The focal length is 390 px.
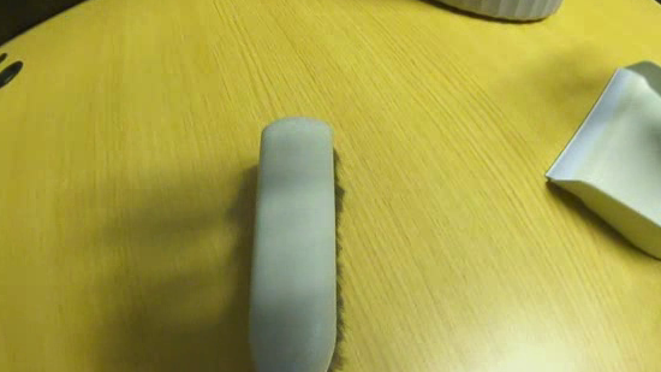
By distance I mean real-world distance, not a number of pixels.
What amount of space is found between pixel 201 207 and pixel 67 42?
0.35 m

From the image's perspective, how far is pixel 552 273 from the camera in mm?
204

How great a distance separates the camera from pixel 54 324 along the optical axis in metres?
0.19

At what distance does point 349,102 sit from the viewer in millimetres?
276

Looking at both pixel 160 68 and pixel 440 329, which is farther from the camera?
pixel 160 68

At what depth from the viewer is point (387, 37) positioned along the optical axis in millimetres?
316

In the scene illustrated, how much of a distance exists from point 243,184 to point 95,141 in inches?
5.70

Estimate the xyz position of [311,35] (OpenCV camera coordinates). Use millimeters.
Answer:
(-12, -153, 321)

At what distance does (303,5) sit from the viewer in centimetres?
35.0

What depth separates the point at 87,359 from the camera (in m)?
0.18

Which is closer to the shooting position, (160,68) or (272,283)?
(272,283)

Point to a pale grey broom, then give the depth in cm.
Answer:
[291, 266], 14.4 cm

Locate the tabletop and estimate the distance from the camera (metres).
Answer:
(6, 74), 0.353 metres

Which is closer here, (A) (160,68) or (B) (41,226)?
(B) (41,226)

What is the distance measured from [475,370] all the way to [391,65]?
25.2 cm

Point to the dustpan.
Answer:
[649,170]

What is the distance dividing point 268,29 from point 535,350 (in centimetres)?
35.4

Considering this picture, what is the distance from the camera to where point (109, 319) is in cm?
19.6

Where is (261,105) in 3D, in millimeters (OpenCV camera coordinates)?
(-50, -69, 279)

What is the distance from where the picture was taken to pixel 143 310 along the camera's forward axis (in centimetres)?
20.0

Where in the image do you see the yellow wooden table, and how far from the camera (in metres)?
(84, 242), 0.225 metres
